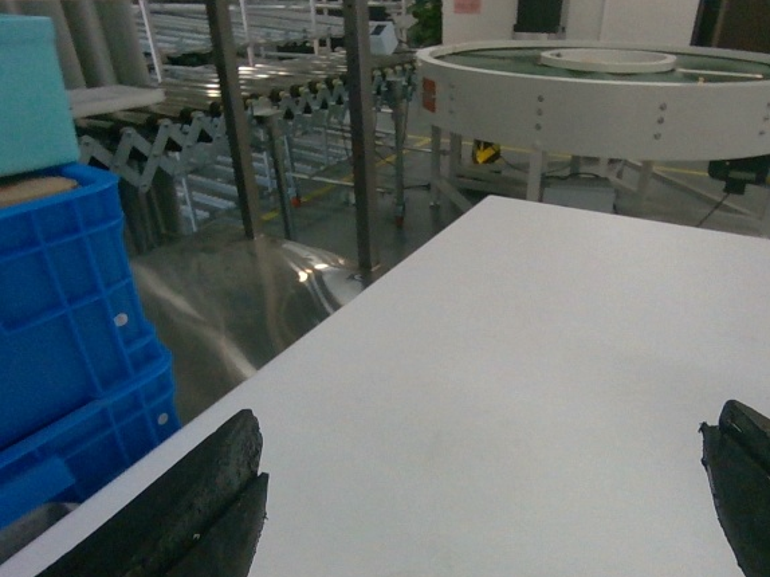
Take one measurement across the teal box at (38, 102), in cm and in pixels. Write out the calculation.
True size ≈ 10.7 cm
Opposite edges: (38, 16), (38, 169)
Size in pixels = 169 - 16 = 153 px
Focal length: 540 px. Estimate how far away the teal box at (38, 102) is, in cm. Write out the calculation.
Depth = focal length · true size / size in pixels = 540 · 10.7 / 153 = 37.8 cm
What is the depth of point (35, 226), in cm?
35.3
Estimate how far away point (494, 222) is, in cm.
88.5
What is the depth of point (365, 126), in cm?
114.9
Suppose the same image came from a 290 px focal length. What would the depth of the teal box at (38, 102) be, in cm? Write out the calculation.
Depth = focal length · true size / size in pixels = 290 · 10.7 / 153 = 20.3 cm
